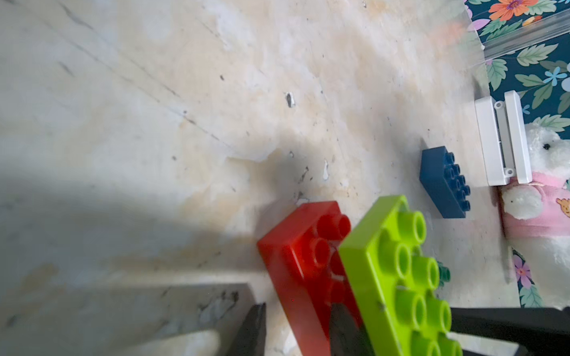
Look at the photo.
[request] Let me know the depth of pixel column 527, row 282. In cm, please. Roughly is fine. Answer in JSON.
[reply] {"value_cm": 51}
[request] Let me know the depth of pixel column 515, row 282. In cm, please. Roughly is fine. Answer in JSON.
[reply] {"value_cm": 44}
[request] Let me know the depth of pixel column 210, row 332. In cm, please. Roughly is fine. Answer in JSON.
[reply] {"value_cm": 9}
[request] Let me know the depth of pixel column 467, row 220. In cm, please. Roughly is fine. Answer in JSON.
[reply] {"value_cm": 29}
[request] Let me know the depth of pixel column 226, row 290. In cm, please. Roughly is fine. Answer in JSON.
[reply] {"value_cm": 9}
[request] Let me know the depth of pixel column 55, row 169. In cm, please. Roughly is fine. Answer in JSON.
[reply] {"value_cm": 7}
